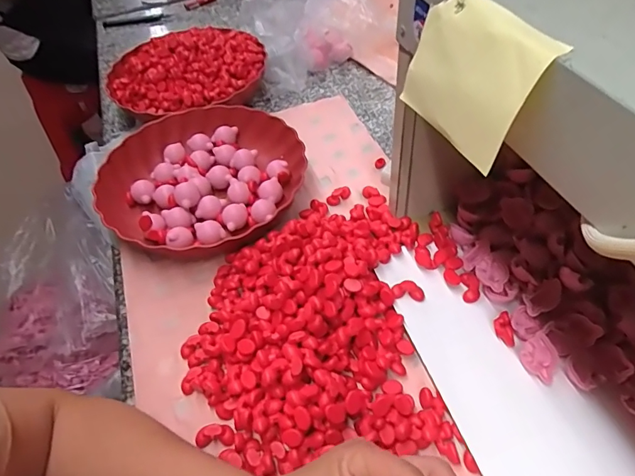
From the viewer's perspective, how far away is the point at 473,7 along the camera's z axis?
23.9cm

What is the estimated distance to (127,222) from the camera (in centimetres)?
50.7

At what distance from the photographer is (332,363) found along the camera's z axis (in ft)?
1.250

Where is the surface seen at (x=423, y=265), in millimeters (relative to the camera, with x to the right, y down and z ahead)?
(106, 28, 442)

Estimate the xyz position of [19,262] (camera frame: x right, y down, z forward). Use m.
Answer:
(-0.809, 0.067, 1.197)

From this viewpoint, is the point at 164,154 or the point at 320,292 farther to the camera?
the point at 164,154

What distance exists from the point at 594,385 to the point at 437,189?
0.725ft

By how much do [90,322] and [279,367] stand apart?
856mm

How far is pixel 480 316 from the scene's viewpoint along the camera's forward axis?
16.29 inches

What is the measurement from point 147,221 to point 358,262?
246mm

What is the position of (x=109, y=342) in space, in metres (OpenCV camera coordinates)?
(-0.496, 0.250, 1.053)

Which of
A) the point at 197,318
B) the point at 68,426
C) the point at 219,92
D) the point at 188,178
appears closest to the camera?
the point at 68,426

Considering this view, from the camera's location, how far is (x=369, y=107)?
0.652 meters

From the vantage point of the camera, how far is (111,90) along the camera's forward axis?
688 millimetres

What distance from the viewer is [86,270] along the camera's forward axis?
1.105 meters

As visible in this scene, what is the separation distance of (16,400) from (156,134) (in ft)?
1.204

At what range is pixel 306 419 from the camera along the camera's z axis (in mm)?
348

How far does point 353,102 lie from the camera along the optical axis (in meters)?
0.667

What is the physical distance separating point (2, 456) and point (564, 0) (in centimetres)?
41.7

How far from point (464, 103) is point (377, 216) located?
24.9 centimetres

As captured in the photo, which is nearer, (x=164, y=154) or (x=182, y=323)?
(x=182, y=323)

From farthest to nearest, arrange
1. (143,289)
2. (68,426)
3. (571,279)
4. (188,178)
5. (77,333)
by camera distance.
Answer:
(77,333) → (188,178) → (143,289) → (571,279) → (68,426)

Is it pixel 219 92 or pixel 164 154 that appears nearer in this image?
pixel 164 154
